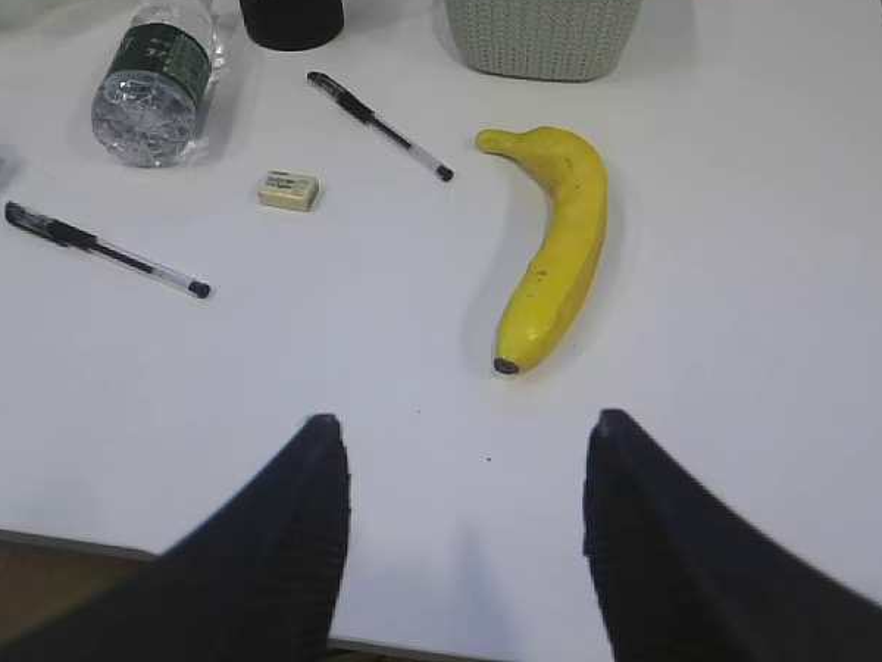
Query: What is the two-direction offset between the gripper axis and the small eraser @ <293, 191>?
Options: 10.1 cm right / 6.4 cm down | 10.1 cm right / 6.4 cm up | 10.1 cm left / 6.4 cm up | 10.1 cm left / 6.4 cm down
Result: 10.1 cm left / 6.4 cm down
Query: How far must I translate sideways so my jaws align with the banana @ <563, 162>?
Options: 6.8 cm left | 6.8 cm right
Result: 6.8 cm right
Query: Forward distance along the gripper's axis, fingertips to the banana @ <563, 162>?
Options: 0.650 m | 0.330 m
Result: 0.330 m
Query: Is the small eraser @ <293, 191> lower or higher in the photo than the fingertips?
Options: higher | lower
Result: higher
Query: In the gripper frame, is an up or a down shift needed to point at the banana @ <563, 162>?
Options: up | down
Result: down
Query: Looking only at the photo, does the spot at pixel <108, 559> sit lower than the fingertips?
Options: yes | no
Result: yes
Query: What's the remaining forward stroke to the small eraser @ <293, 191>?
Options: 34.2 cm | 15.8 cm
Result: 34.2 cm
